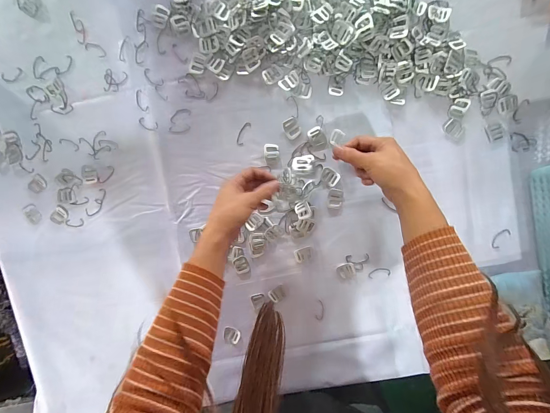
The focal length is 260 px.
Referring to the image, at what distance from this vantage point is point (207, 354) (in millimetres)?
282

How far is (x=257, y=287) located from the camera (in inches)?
18.35

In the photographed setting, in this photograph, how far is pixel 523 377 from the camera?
22.1 cm

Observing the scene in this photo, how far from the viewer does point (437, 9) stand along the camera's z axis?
40.5 centimetres

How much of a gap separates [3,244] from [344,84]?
2.243 ft

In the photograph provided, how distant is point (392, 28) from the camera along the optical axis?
0.399 metres

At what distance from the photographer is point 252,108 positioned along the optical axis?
43.8 centimetres

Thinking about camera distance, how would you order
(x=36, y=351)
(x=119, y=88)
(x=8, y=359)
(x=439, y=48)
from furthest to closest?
(x=8, y=359) > (x=36, y=351) > (x=119, y=88) > (x=439, y=48)

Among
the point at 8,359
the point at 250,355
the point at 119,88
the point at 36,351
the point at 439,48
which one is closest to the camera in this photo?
the point at 250,355

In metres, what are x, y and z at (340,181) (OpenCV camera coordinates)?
(0.112, -0.042, 0.439)

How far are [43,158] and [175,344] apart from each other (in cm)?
44.6

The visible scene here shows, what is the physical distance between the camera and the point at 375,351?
1.529ft

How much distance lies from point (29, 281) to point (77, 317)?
111mm

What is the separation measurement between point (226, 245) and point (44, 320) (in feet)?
1.493

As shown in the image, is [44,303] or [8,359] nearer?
[44,303]

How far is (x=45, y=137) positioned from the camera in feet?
1.530

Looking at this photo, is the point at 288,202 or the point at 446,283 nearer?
the point at 446,283

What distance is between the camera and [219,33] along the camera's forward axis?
1.397 ft

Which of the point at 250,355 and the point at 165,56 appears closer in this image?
the point at 250,355

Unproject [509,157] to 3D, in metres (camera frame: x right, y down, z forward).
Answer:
(0.386, -0.080, 0.423)

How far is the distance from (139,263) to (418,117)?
55.0 cm

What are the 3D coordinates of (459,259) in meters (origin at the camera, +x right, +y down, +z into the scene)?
(0.193, 0.055, 0.269)

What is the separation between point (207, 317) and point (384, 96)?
0.421 m
